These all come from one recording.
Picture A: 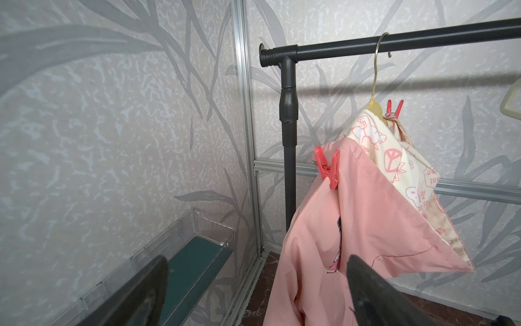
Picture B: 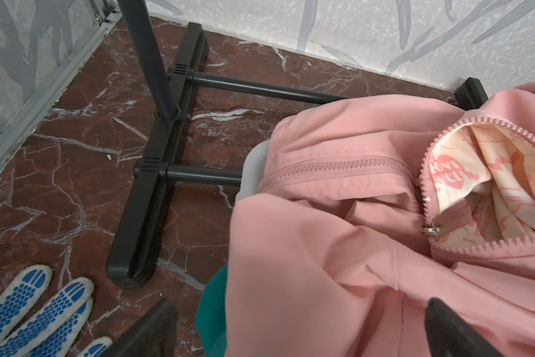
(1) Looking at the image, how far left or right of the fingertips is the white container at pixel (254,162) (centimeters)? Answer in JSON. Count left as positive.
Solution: {"left_cm": 4.6}
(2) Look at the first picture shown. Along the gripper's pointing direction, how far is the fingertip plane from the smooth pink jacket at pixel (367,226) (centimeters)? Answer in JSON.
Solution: {"value_cm": 13.7}
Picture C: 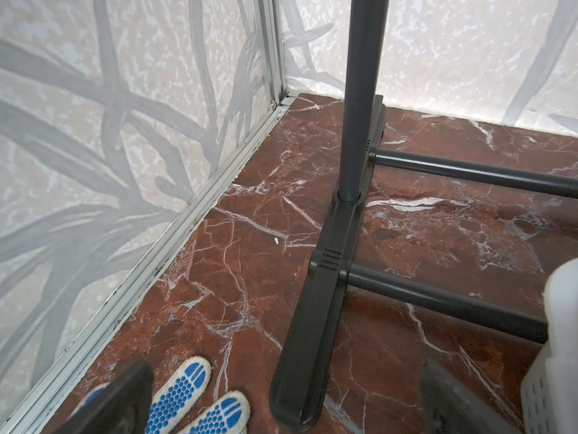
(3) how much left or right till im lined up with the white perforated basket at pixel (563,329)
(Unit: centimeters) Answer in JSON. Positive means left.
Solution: {"left_cm": -13.0}
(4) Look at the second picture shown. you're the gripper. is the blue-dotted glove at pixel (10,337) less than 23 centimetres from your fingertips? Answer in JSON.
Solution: {"value": false}
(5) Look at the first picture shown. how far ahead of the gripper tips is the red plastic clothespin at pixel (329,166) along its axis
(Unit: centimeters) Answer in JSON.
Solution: {"value_cm": 15.1}
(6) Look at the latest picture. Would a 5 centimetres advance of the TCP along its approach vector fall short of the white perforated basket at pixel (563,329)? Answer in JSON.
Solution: {"value": false}
